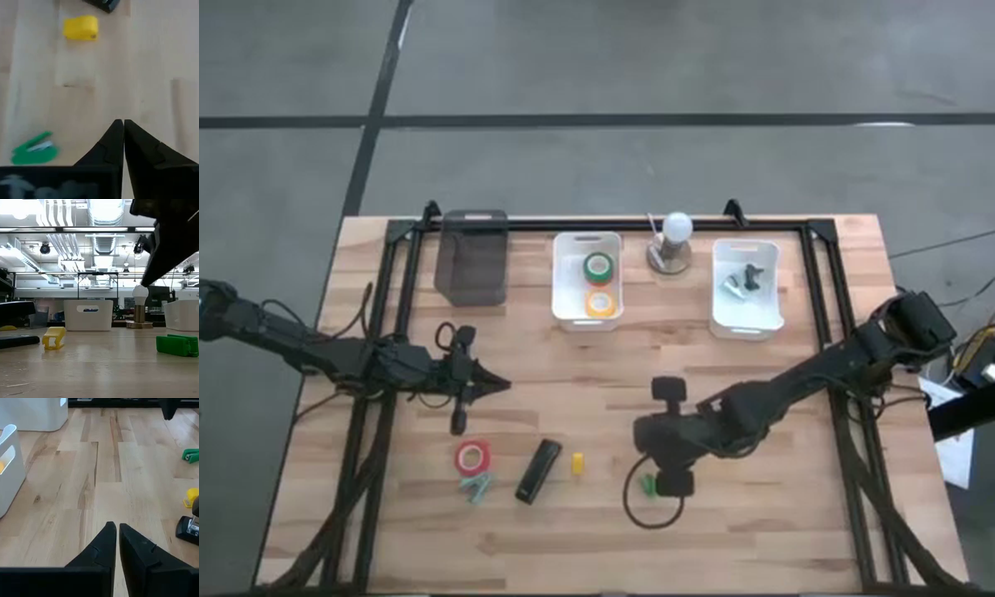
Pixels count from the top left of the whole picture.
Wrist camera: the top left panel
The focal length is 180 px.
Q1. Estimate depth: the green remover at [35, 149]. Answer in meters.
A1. The green remover at [35, 149] sits about 0.166 m away.

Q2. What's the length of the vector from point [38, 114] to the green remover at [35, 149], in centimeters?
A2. Close to 3.7 cm.

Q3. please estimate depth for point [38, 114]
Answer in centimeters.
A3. Point [38, 114] sits about 18.7 cm away.

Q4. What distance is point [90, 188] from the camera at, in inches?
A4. Roughly 1.4 in.

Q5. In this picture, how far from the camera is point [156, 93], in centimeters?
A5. About 20.2 cm from the camera.

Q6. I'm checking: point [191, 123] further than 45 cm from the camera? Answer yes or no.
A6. no

